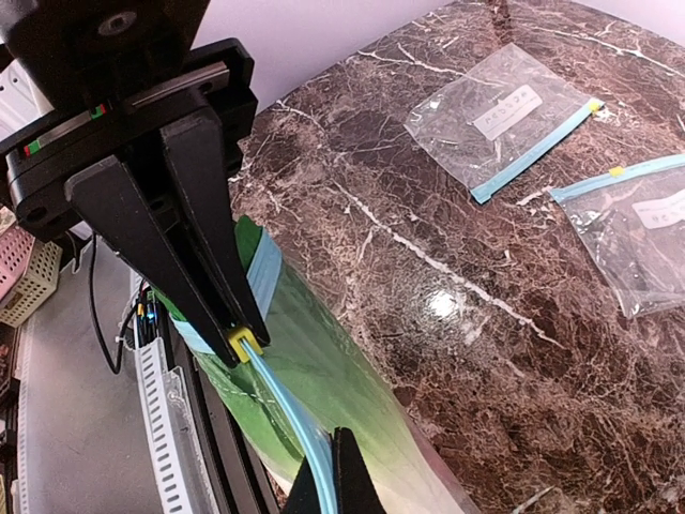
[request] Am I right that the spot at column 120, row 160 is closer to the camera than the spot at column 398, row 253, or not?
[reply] Yes
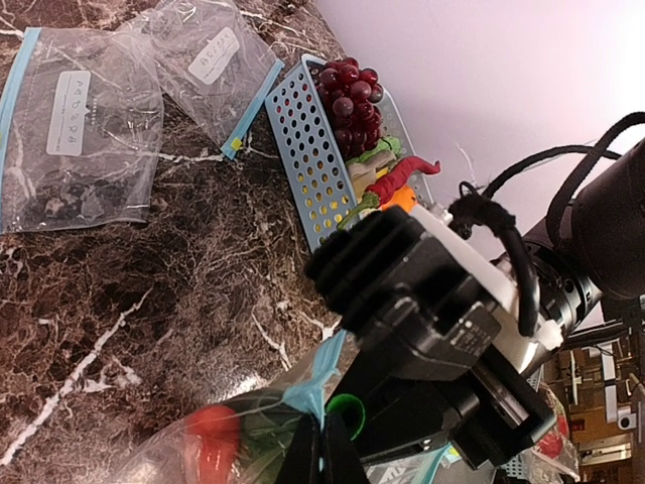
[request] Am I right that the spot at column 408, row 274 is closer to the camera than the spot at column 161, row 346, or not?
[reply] Yes
